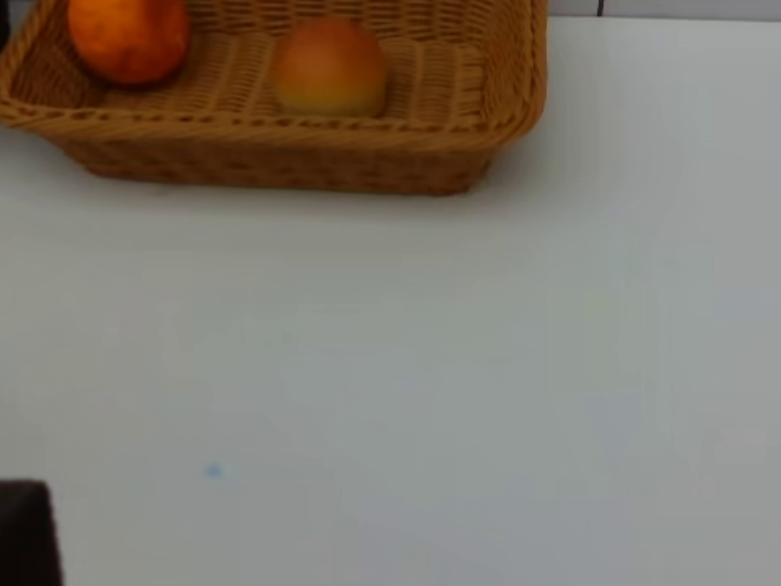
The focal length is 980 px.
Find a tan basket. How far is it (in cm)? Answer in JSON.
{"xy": [500, 38], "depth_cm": 59.3}
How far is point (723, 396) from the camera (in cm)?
44.6
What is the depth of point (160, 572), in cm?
39.8
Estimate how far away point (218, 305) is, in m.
0.496
